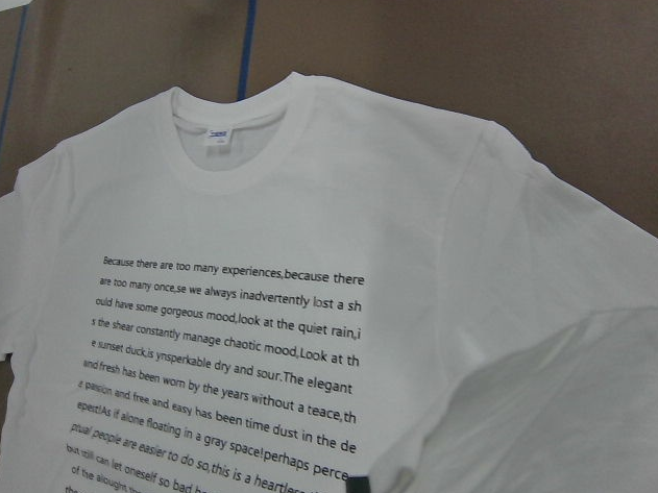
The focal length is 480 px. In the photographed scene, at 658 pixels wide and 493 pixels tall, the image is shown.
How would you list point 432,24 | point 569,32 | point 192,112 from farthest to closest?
point 192,112, point 432,24, point 569,32

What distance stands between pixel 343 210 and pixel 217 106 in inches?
7.59

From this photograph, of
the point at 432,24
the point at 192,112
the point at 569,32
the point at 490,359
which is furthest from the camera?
the point at 192,112

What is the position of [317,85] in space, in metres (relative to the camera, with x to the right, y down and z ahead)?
(-0.011, -0.156, 0.469)

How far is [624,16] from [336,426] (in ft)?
1.308

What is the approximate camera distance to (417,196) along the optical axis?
407mm

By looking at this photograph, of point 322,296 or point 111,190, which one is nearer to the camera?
point 322,296

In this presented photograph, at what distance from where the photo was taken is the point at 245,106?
0.499 meters

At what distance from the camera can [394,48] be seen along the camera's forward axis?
0.448 metres

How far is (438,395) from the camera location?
0.368 metres

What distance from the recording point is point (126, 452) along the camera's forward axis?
1.577 ft

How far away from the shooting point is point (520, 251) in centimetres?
37.0

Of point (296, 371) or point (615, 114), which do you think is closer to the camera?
point (615, 114)

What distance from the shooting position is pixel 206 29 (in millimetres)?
543

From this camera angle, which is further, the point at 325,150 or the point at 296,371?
the point at 325,150

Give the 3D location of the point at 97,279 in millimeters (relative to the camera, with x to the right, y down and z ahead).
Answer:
(-259, 37, 540)

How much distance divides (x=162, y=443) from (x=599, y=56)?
1.677 ft

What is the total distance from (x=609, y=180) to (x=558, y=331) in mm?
118

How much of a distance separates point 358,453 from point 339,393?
0.049 meters

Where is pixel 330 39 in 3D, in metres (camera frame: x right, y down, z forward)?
(0.001, -0.206, 0.478)

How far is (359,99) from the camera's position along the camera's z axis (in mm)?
450

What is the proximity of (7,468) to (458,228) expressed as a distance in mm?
555

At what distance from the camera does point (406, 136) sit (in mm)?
425
